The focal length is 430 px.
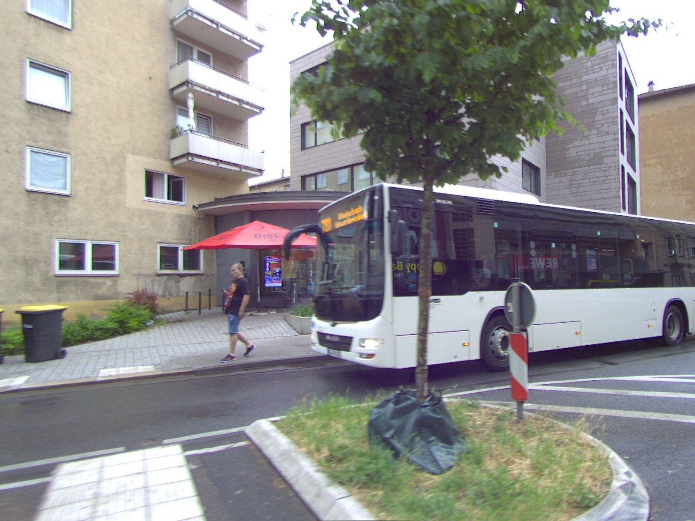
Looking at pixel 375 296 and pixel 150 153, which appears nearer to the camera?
pixel 375 296

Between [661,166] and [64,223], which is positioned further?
[661,166]

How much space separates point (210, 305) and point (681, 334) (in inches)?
635

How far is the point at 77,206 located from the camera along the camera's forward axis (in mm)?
15104

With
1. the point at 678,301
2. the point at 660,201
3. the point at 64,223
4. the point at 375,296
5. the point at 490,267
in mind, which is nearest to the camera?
the point at 375,296

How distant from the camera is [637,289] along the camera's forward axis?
9208 millimetres

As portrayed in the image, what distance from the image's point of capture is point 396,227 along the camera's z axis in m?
6.36

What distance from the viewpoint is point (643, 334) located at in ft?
32.3

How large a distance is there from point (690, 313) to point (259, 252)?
1467 cm

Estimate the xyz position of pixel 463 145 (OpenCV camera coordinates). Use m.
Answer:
(0.97, -0.93, 3.56)

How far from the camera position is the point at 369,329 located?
663 cm

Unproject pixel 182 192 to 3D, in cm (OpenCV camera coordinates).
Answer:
(-682, -272, 1814)

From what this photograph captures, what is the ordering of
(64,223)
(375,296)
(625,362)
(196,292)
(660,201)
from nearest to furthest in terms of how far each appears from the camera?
(375,296)
(625,362)
(64,223)
(196,292)
(660,201)

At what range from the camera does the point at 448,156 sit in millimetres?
3845

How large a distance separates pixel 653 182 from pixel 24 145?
4641 cm

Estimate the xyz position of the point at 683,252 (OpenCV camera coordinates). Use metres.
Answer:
(8.68, -0.21, 10.62)

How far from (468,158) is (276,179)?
72.9m

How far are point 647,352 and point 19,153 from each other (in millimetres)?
18349

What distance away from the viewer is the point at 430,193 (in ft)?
11.7

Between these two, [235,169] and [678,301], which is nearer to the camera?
[678,301]

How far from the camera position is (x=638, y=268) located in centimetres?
983

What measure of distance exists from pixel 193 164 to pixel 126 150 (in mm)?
2386

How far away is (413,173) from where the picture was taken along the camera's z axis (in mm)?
3769
